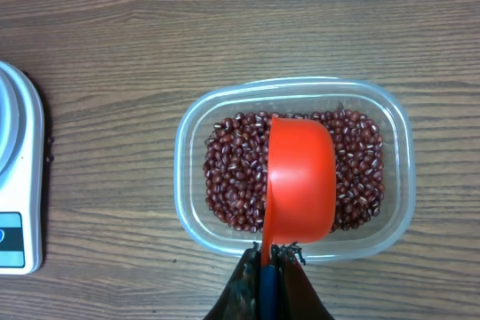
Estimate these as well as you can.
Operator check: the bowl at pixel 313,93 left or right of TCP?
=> right
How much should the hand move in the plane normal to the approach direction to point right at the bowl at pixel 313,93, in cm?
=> right by 2.4 cm / up by 2.9 cm
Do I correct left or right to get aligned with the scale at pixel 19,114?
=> left
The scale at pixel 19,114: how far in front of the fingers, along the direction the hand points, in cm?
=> 19.8 cm
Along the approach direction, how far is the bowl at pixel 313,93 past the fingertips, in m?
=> 0.128 m
